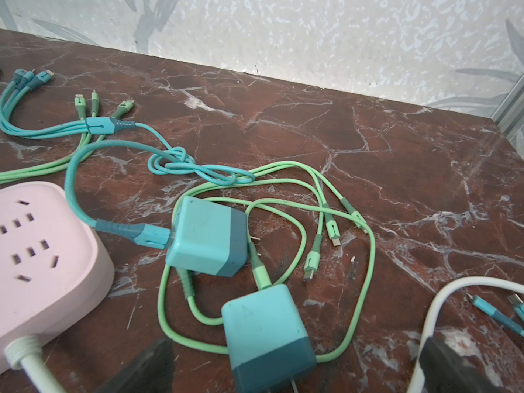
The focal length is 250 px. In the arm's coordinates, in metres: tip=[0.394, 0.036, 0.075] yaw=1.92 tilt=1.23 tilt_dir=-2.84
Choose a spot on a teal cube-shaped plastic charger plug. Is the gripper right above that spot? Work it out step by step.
Teal cube-shaped plastic charger plug: pixel (272, 355)
Spot straight below the gripper: (282, 372)
Error right in the picture ≈ -0.005 m
Error up in the picture ≈ 0.006 m
Picture right, in the arm's axes = (cos(yaw), sin(yaw)) = (cos(1.92), sin(1.92)) = (-0.342, 0.940)
Picture up, in the arm's axes = (-sin(yaw), cos(yaw)) = (-0.940, -0.342)
Move = error right × picture right + error up × picture up = -0.005 × (-0.342, 0.940) + 0.006 × (-0.940, -0.342) = (-0.004, -0.007) m
Target = tip + move = (0.394, 0.036) + (-0.004, -0.007) = (0.390, 0.029) m
Length of the move = √((-0.004)² + (-0.007)²) = 0.008 m
Lined up (within 0.02 m)? 0.008 < 0.02, so yes
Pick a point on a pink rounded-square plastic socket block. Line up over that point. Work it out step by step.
Pink rounded-square plastic socket block: pixel (31, 267)
Spot straight below the gripper: (282, 372)
Error right in the picture ≈ -0.137 m
Error up in the picture ≈ 0.044 m
Picture right, in the arm's axes = (cos(yaw), sin(yaw)) = (cos(1.92), sin(1.92)) = (-0.342, 0.940)
Picture up, in the arm's axes = (-sin(yaw), cos(yaw)) = (-0.940, -0.342)
Move = error right × picture right + error up × picture up = -0.137 × (-0.342, 0.940) + 0.044 × (-0.940, -0.342) = (0.005, -0.144) m
Target = tip + move = (0.394, 0.036) + (0.005, -0.144) = (0.399, -0.108) m
Length of the move = √(0.005² + (-0.144)²) = 0.144 m
Lined up already (within 0.02 m)? 0.144 ≥ 0.02, so no
